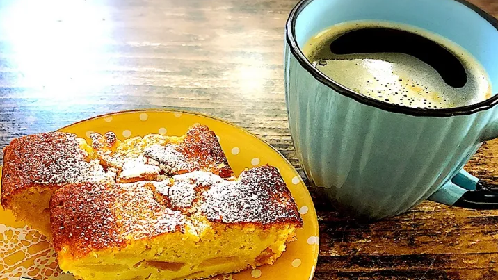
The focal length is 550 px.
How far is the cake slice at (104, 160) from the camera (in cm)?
23.7
